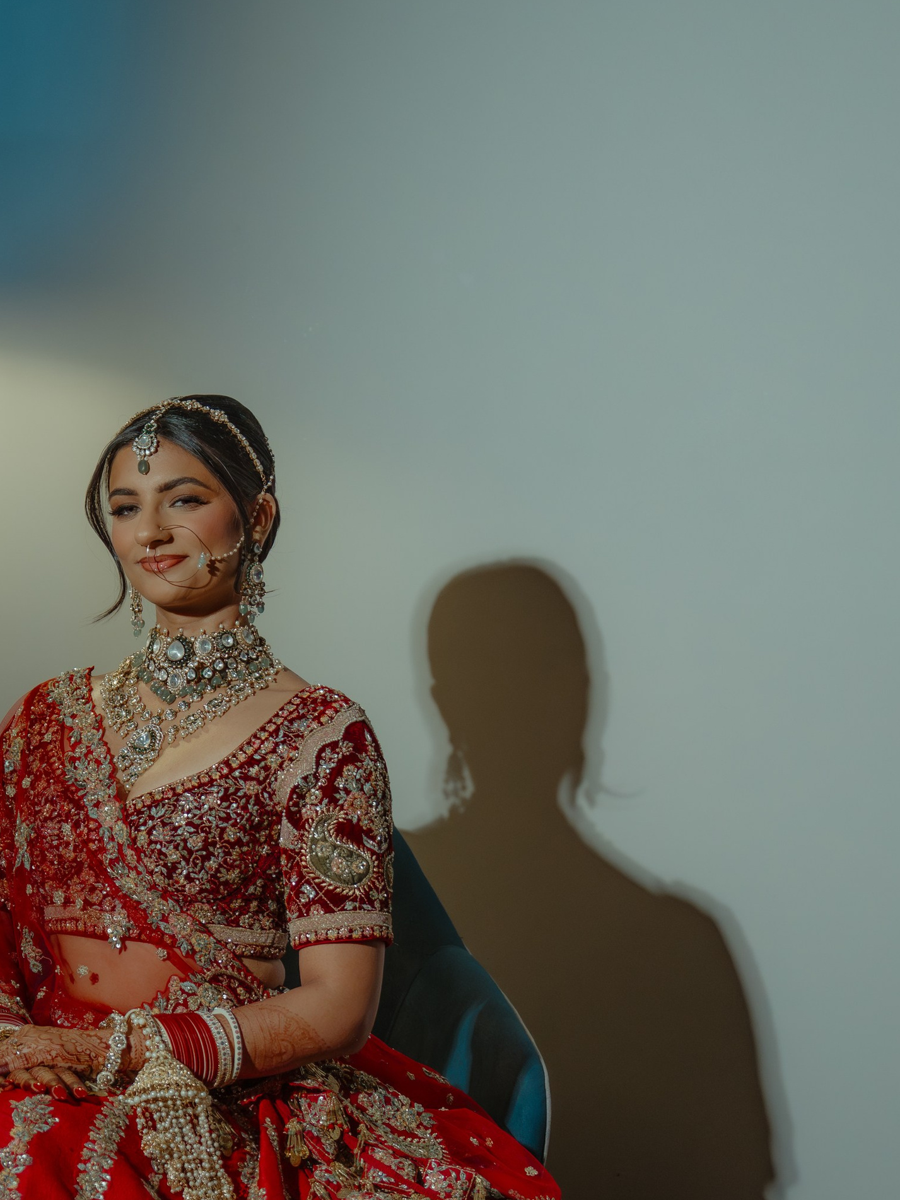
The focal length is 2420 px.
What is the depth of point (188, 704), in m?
2.468
